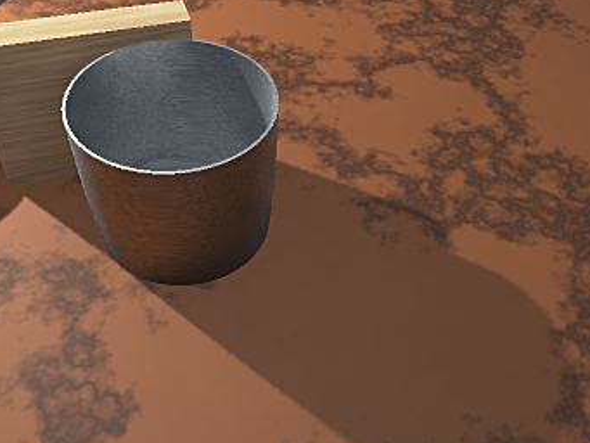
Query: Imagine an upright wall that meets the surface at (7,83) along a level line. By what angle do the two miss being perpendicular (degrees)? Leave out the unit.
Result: 90
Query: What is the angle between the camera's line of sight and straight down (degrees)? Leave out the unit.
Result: 42
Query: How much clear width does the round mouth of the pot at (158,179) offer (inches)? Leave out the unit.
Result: 5
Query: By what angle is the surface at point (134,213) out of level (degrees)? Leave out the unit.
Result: 89
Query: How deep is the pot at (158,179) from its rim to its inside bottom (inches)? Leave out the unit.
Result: 4
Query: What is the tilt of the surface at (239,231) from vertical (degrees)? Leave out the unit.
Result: 3
